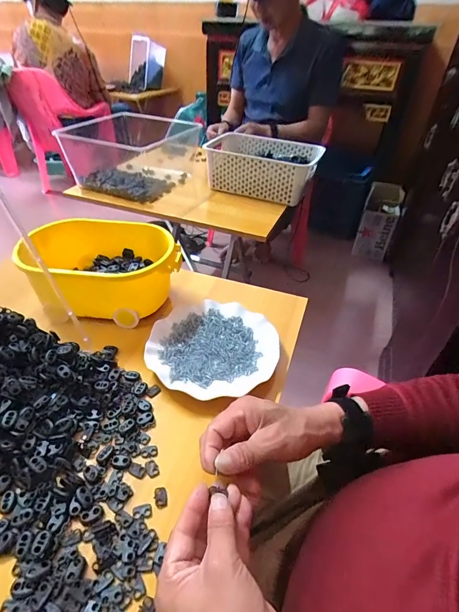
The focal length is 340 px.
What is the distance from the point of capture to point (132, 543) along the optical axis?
0.30 meters

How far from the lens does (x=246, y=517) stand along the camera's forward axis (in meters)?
0.29

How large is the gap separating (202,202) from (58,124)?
1.46 metres

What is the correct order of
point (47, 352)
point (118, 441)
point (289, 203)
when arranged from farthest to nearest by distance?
point (289, 203) > point (47, 352) > point (118, 441)

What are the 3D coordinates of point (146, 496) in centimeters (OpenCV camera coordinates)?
(-8.5, 19.6, 33.5)

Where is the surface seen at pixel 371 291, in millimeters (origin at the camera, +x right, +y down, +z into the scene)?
(622, -62, 1494)

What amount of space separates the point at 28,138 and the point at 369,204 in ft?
6.42

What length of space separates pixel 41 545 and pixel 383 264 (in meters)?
1.78

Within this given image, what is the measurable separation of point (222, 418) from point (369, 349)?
4.199 feet

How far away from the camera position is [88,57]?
1.74m

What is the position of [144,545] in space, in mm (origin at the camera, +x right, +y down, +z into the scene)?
(-78, 221, 300)

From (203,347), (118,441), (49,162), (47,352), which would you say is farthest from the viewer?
(49,162)

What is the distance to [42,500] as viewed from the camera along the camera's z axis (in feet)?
1.06

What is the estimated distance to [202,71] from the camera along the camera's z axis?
2231 mm

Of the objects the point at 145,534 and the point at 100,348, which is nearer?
the point at 145,534

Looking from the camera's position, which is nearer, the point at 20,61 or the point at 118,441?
the point at 118,441

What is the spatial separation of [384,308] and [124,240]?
123.8cm

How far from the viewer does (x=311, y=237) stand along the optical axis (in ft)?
5.55

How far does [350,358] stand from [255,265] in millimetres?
577

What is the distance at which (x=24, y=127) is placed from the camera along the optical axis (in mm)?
1911

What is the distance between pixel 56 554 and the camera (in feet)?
0.95

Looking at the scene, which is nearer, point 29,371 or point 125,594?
point 125,594

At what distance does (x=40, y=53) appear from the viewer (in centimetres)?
175.7
